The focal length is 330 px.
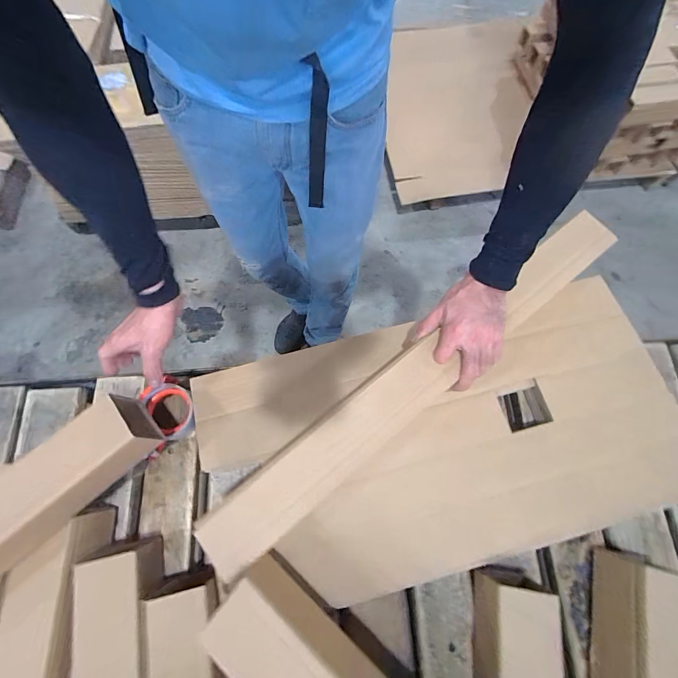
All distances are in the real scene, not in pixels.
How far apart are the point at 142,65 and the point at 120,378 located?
1.523 feet

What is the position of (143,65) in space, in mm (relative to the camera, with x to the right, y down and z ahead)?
(-266, -372, 450)

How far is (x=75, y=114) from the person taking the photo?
31.3cm

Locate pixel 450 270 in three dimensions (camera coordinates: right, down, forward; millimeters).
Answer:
(425, -261, 1255)

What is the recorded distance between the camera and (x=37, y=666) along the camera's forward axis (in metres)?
0.380

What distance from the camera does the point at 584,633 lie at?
43.6 cm

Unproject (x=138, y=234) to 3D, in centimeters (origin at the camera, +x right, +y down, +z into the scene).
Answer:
(-23.2, -12.1, 38.2)

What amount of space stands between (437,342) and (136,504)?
20.25 inches

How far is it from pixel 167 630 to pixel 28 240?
1526mm

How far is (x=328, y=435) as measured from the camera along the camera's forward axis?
41.3 centimetres

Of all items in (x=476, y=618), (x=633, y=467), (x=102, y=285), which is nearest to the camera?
(x=476, y=618)

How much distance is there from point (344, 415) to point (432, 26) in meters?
2.125

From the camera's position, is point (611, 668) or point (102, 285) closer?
point (611, 668)

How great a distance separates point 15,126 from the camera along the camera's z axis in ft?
0.962

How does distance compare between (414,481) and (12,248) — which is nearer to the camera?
(414,481)

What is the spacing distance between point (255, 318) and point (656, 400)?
1.071m

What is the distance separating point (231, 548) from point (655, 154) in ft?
6.049

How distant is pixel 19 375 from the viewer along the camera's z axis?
3.661 ft

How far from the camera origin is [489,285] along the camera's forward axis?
43.6cm

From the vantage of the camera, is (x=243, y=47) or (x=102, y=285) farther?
(x=102, y=285)

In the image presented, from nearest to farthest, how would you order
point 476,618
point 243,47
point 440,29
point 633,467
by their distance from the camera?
point 243,47 < point 476,618 < point 633,467 < point 440,29

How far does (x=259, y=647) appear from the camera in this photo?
0.333m

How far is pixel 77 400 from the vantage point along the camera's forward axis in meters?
0.555
